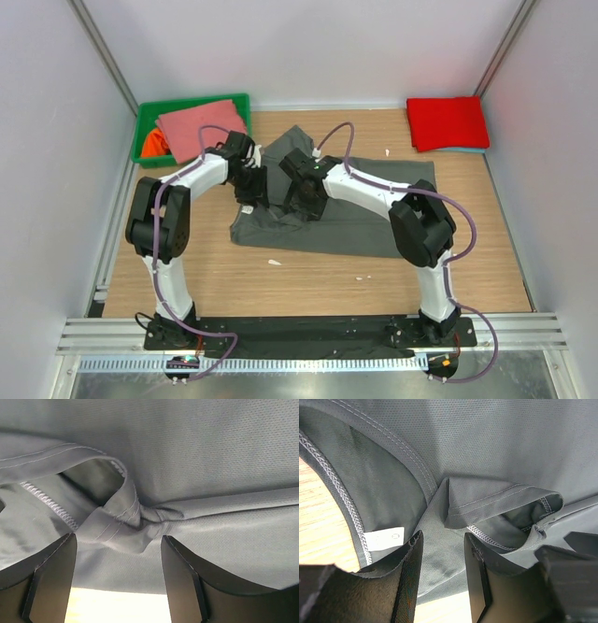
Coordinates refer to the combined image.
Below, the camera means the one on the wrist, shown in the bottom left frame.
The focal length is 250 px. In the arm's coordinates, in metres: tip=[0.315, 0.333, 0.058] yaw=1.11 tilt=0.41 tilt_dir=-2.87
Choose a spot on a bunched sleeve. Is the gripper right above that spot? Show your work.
Bunched sleeve: at (121, 525)
Going straight down, the gripper lands at: (125, 524)
Offset right in the picture: about -0.003 m
Offset up in the picture: about -0.001 m
Picture right, in the arm's axes = (cos(yaw), sin(yaw)) = (cos(1.11), sin(1.11)) = (0.445, 0.896)
Picture up, in the arm's axes = (-sin(yaw), cos(yaw)) = (-0.896, 0.445)
Move = offset right * picture right + offset up * picture up = -0.003 * (0.445, 0.896) + (-0.001) * (-0.896, 0.445) = (0.000, -0.003) m
Target = tip + move = (0.315, 0.333) + (0.000, -0.003) = (0.315, 0.330) m
Length of the move = sqrt(0.000^2 + (-0.003)^2) = 0.003 m
Lined up (within 0.02 m)? 0.003 < 0.02, so yes
